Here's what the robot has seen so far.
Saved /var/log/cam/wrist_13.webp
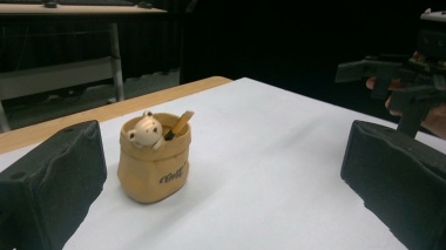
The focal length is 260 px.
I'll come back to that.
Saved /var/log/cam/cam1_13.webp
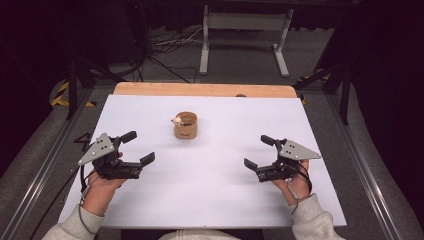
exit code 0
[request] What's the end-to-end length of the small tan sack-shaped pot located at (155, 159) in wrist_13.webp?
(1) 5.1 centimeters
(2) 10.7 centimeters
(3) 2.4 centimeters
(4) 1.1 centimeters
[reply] 2
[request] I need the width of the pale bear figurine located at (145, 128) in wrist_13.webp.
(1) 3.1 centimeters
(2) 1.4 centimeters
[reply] 1
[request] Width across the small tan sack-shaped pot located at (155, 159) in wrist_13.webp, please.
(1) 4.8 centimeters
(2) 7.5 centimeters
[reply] 2
